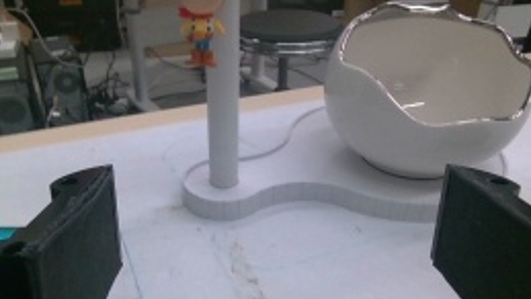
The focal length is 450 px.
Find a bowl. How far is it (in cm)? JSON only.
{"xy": [431, 80], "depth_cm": 35.1}
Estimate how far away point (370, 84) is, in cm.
26.9
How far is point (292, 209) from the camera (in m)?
0.30
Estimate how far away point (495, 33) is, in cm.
31.4
